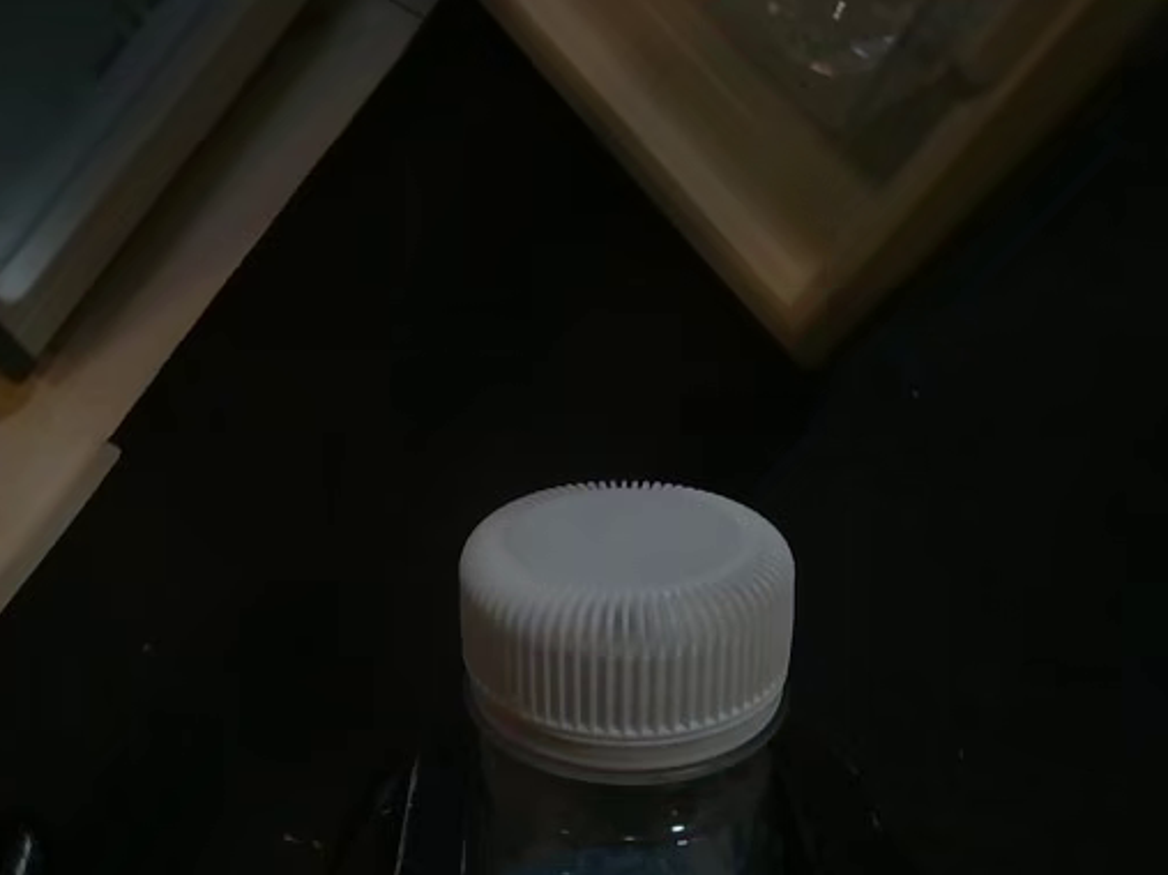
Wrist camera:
How far does the ribbed white cap near x=632, y=620 lie from the point of view of this shot? Answer: Around 6.8 cm
Does the ribbed white cap near x=632, y=620 stretch wider than 1 cm? Write 1 for yes and 0 for no. Answer: 1
